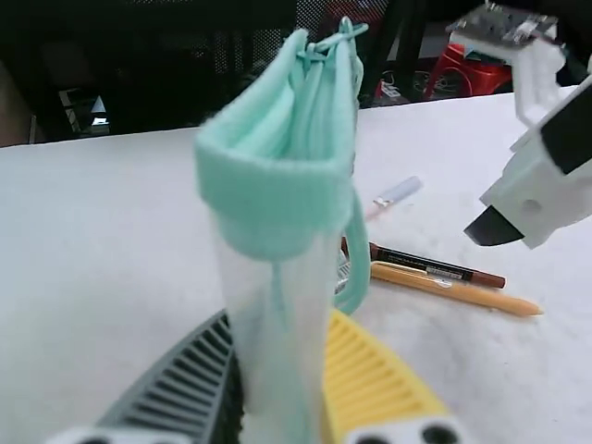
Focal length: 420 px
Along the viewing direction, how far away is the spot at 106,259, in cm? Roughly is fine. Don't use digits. Thirty-three centimetres
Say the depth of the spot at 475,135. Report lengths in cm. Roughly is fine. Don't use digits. Fifty centimetres
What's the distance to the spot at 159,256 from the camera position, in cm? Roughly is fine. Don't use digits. Thirty-four centimetres
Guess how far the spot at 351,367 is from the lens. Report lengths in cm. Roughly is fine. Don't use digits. Eleven centimetres
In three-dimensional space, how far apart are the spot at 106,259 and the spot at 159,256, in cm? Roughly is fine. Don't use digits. Four centimetres
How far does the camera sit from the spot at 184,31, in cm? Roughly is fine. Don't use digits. Fifty-two centimetres
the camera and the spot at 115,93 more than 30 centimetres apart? Yes
